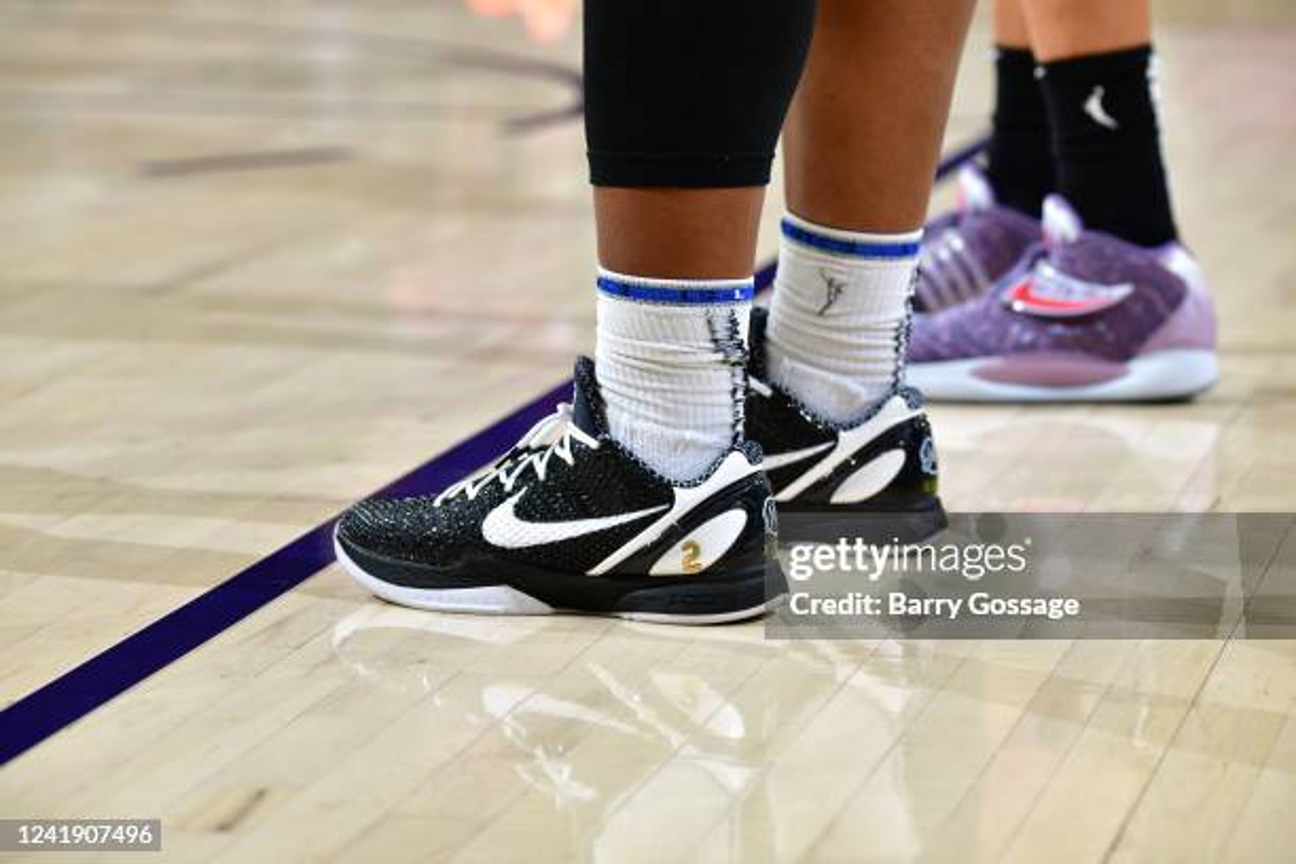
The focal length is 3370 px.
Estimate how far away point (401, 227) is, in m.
3.463
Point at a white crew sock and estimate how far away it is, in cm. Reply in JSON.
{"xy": [674, 367], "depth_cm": 215.3}
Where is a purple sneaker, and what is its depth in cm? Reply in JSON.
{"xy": [1074, 327], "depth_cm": 276.0}
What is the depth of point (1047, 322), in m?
2.768
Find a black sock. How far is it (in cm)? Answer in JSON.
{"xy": [1110, 145], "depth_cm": 276.5}
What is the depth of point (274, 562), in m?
2.306
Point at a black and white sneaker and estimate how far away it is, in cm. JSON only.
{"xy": [577, 532], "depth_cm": 218.1}
